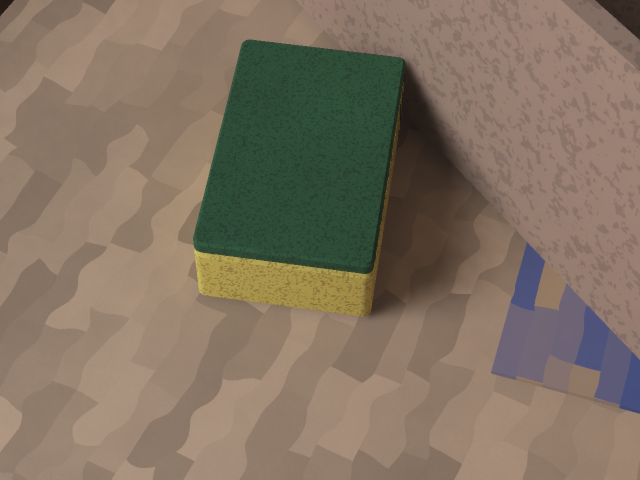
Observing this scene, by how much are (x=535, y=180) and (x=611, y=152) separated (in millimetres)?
53

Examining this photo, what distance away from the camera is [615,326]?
498 mm

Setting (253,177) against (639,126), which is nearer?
(639,126)

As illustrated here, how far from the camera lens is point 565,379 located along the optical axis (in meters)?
0.490

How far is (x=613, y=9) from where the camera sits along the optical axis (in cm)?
58.7

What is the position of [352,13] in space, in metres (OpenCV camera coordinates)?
(0.013, -0.089, 0.554)

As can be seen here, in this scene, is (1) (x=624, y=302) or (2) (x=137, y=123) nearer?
(1) (x=624, y=302)

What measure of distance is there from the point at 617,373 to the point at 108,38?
0.249 m

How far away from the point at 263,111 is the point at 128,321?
0.091 m

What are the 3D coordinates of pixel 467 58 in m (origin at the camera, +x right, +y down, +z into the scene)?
(0.052, -0.064, 0.494)

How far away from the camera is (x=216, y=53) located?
57.8cm

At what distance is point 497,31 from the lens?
0.468m

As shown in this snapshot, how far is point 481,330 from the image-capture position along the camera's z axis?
504 mm

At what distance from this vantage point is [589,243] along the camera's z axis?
485mm

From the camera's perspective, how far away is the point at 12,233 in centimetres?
52.6

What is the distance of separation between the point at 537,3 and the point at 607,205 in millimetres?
72

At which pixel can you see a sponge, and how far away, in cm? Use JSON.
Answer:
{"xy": [301, 178], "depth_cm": 49.9}
